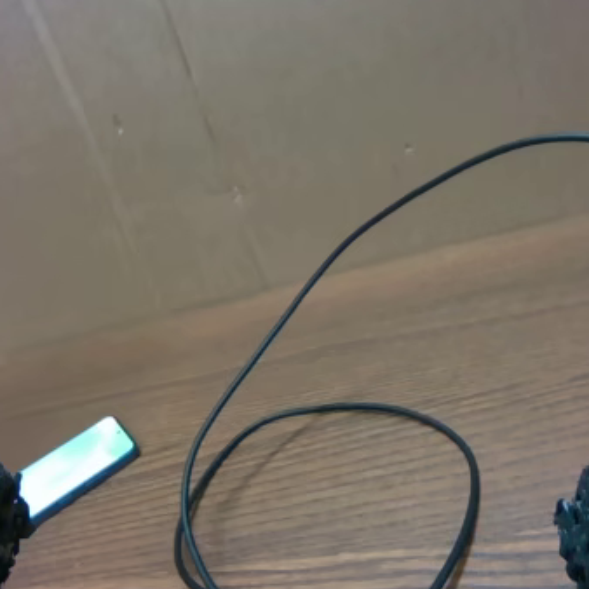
Does dragging the phone leftward take it away from the middle of the image? Return JSON. Answer: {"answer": "yes"}
For someone behind the camera facing the same way, is the phone on their left-hand side? Return JSON. Answer: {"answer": "yes"}
